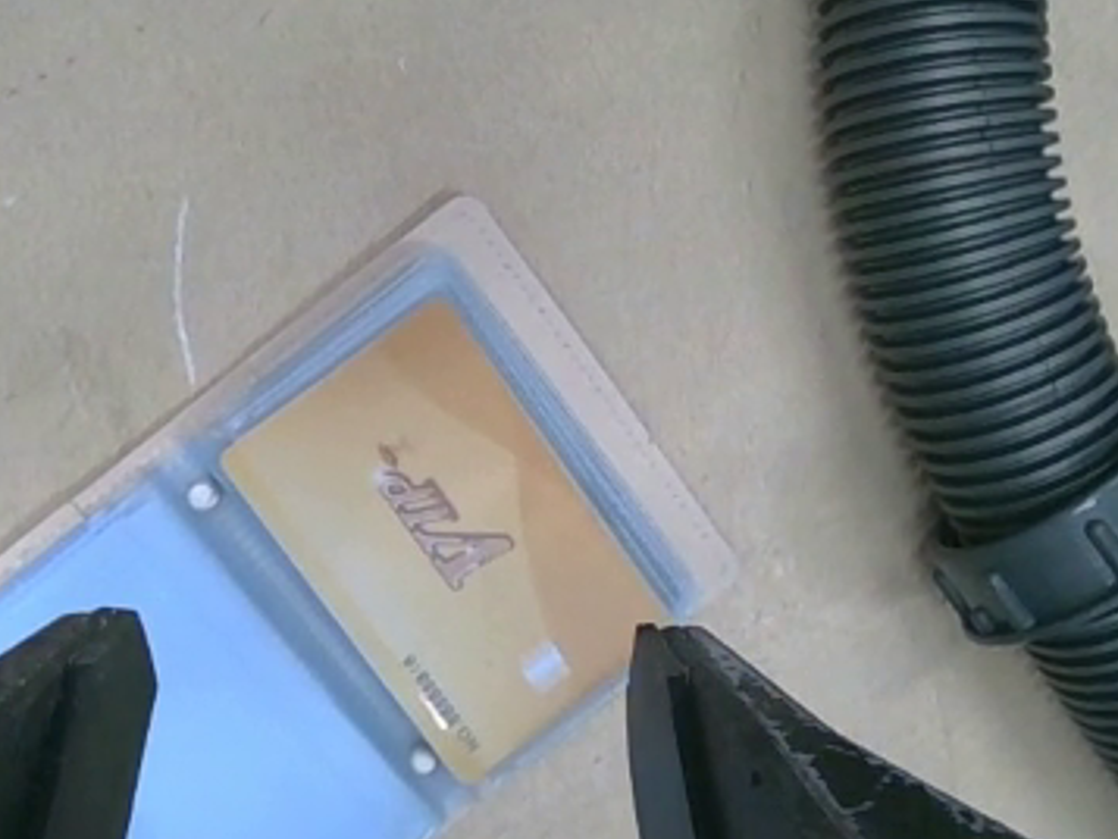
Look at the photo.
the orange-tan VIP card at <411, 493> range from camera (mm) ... 271
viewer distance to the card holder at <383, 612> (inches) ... 10.7
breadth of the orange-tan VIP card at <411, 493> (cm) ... 5.6
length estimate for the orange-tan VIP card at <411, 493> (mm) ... 87
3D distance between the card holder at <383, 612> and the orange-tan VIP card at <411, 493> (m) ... 0.025
